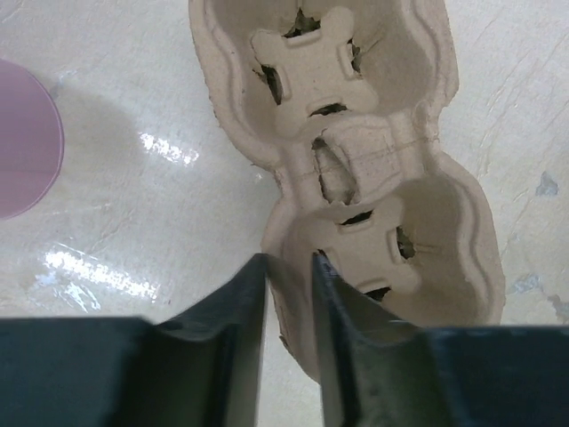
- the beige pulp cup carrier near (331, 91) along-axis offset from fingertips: 8.2 cm
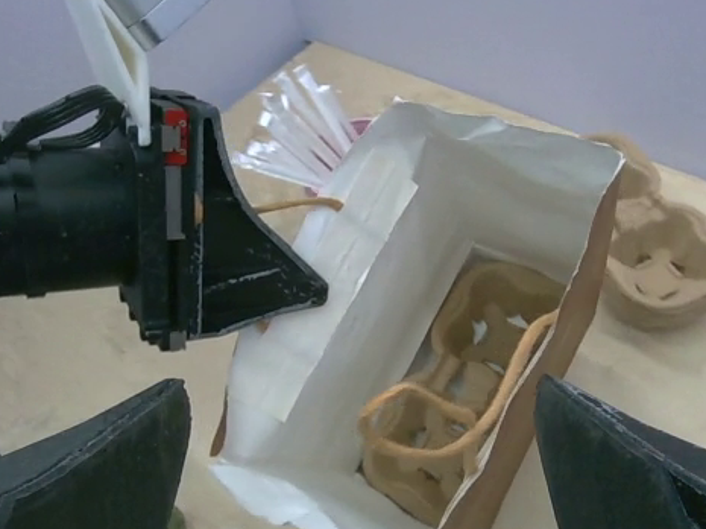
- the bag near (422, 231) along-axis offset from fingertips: 18.5 cm
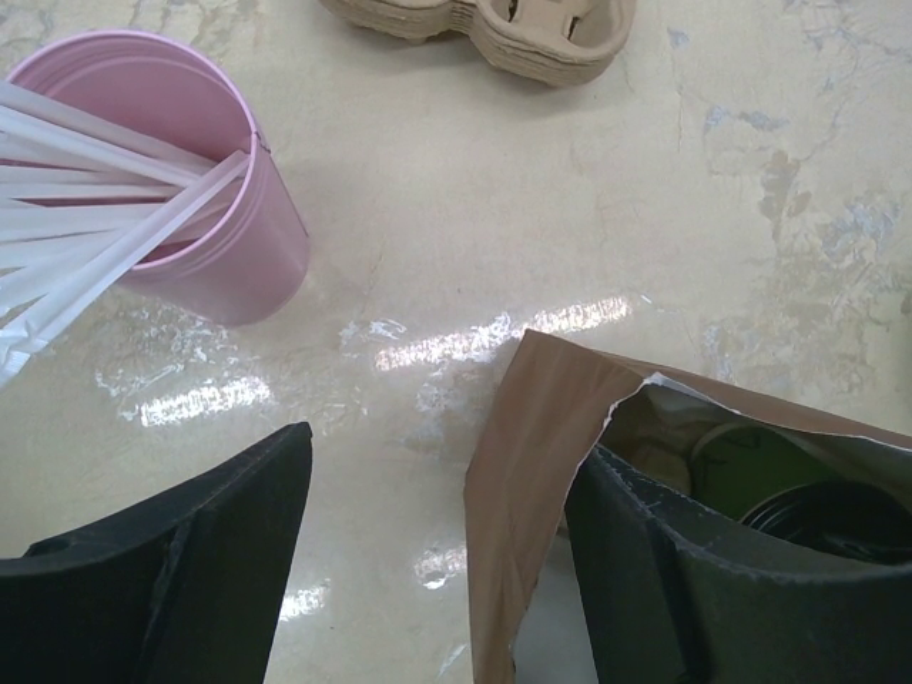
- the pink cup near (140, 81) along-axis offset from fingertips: 18.7 cm
